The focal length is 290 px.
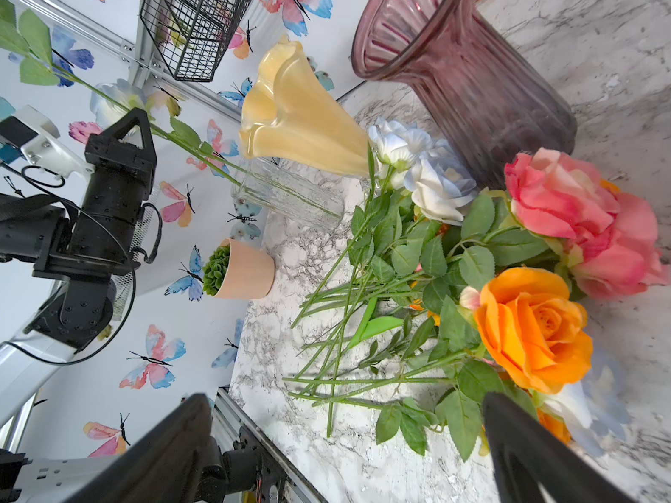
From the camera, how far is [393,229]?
369mm

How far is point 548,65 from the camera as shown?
314 mm

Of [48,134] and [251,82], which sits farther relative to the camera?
[251,82]

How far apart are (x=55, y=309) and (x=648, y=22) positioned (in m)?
0.646

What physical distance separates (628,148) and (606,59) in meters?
0.095

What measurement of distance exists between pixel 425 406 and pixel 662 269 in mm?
243

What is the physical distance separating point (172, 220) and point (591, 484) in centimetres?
87.4

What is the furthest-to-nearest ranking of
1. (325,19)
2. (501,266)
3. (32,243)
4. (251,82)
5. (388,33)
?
1. (251,82)
2. (325,19)
3. (32,243)
4. (501,266)
5. (388,33)

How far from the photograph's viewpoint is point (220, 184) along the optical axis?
0.844 m

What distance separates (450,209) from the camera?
0.283 m

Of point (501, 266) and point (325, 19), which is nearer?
point (501, 266)

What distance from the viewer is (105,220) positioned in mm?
329

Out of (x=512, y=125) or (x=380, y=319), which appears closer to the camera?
(x=512, y=125)

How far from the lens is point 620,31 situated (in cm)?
26.8

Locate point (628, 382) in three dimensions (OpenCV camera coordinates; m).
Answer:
(0.222, 0.093, 0.212)

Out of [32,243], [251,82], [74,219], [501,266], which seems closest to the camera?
[501,266]

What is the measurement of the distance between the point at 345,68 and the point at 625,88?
49.9cm

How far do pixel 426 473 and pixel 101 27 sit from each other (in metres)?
0.991

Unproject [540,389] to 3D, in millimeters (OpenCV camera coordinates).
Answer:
(133, 84, 183)

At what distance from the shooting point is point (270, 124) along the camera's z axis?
12.47 inches

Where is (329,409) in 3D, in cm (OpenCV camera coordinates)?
(-0.8, 22.6, 43.8)

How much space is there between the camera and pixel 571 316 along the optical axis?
7.48 inches

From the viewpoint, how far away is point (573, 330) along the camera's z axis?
0.604 feet
